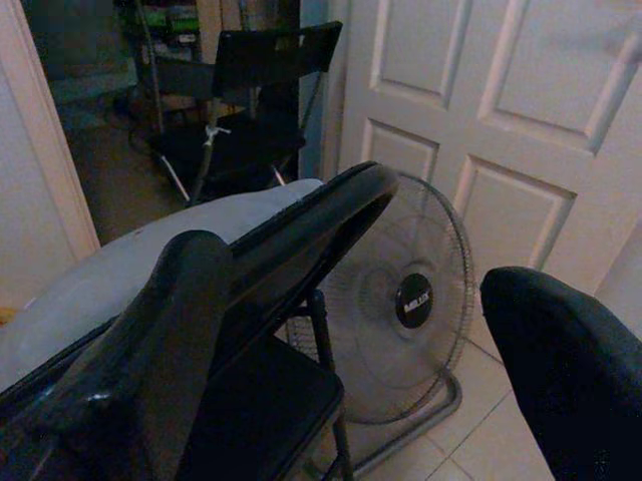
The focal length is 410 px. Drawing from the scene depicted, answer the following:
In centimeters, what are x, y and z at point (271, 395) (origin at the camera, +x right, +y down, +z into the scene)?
(-6.6, 19.3, 50.6)

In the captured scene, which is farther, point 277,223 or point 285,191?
point 285,191

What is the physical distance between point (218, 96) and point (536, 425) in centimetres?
82.7

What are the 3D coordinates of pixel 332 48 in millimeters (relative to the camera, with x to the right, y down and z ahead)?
(18, -447, 966)

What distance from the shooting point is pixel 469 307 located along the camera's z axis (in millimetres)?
864

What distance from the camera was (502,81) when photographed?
771 mm

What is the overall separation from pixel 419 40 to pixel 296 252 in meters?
0.814

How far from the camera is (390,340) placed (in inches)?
25.81

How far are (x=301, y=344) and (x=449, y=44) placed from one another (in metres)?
0.651

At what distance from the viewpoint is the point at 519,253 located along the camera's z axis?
0.865 m

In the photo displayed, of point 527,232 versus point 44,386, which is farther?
point 527,232

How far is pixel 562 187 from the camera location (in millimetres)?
757

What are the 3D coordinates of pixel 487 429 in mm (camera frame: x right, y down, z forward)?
(341, 402, 863)

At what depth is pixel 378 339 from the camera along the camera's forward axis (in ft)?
2.108

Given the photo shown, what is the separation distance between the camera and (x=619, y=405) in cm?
6.2

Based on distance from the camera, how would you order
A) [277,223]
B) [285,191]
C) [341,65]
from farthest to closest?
[341,65] > [285,191] > [277,223]

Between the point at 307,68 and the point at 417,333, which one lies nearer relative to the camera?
the point at 417,333

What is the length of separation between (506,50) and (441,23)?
0.146 metres

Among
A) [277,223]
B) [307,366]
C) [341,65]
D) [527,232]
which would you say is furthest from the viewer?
[341,65]

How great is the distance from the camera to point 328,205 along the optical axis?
220 mm

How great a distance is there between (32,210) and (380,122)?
749 mm

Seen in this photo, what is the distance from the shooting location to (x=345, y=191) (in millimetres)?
235

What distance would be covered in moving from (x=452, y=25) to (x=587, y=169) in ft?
1.220
